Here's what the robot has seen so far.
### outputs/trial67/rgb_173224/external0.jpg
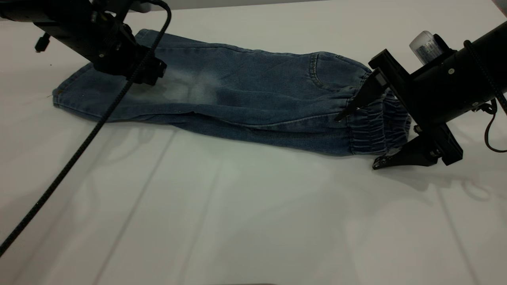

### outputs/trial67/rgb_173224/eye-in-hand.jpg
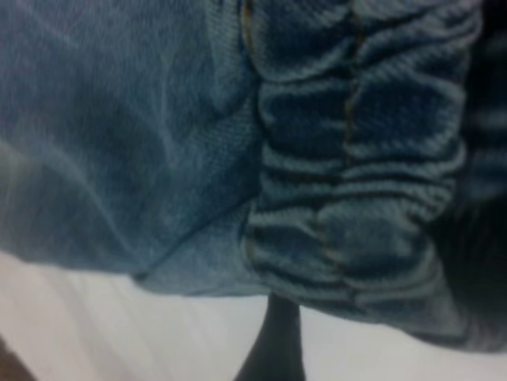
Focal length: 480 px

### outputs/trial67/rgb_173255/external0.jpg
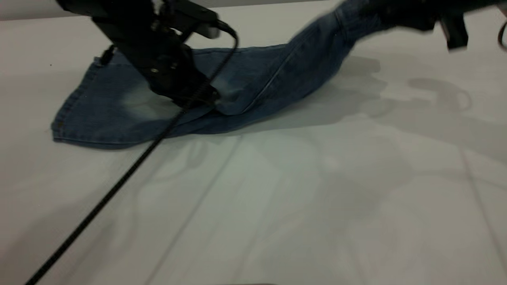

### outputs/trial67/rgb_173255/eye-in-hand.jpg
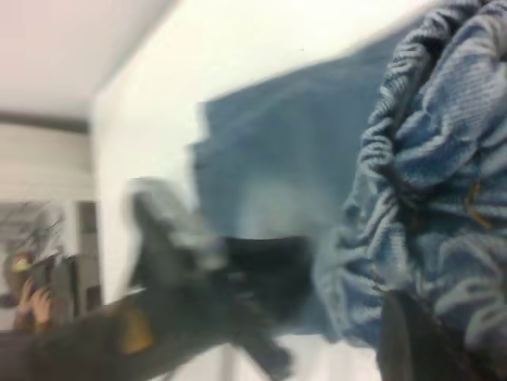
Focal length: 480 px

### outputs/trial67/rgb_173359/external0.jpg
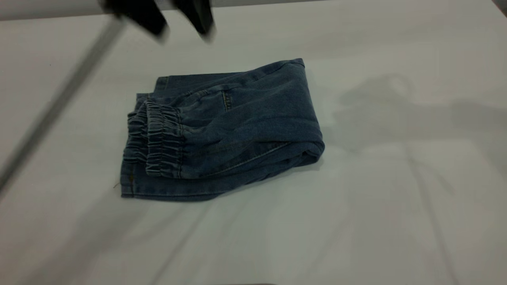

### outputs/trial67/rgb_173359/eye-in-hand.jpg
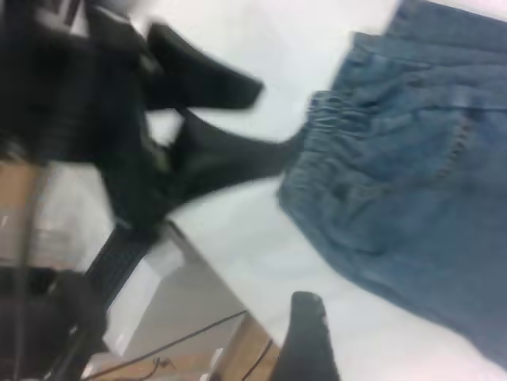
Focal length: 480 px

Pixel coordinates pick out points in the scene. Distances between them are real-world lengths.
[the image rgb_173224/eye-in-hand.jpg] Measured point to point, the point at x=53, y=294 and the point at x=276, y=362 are 41 cm apart.
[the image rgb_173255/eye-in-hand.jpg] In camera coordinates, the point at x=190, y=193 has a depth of 57 cm.
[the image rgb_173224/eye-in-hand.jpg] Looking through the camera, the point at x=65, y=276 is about 40 cm away.
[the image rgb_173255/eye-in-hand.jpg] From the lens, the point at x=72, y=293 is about 179 cm away.
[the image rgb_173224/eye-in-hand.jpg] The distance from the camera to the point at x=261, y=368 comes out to 9 cm.
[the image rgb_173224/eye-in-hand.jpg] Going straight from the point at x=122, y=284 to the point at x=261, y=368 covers 25 cm.
